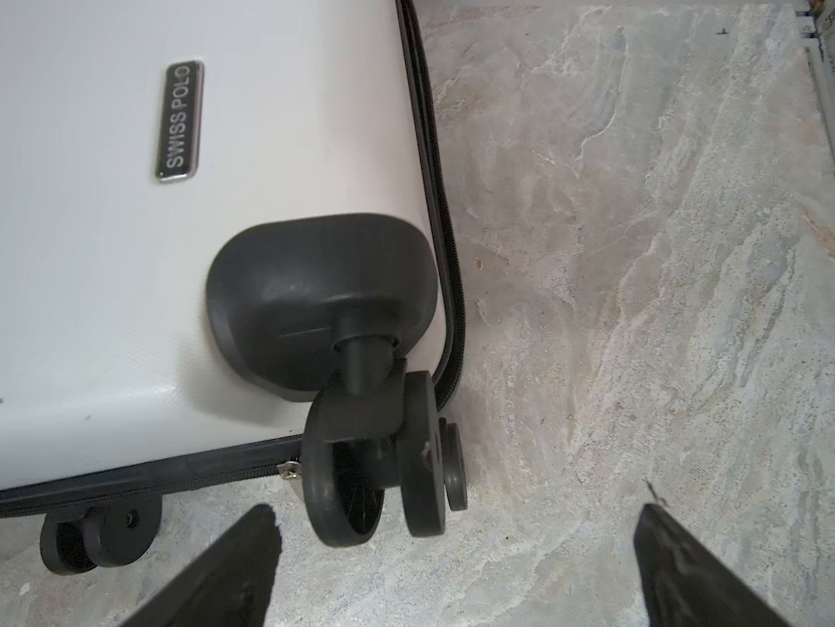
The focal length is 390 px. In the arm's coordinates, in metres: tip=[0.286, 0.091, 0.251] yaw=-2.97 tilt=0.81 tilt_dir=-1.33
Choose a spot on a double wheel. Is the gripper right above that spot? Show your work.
Double wheel: pixel (351, 471)
Where the gripper would land: (452, 502)
Error right in the image ≈ -0.036 m
Error up in the image ≈ 0.011 m
Image right, in the arm's axes = (cos(yaw), sin(yaw)) = (cos(-2.97), sin(-2.97)) = (-0.985, -0.171)
Image up, in the arm's axes = (-sin(yaw), cos(yaw)) = (0.171, -0.985)
Move = error right · image right + error up · image up = -0.036 · (-0.985, -0.171) + 0.011 · (0.171, -0.985) = (0.037, -0.005) m
Target = tip + move = (0.286, 0.091) + (0.037, -0.005) = (0.323, 0.086) m
Length of the move = √(0.037² + (-0.005)²) = 0.037 m
Lined up (within 0.02 m)? 0.037 ≥ 0.02, so no
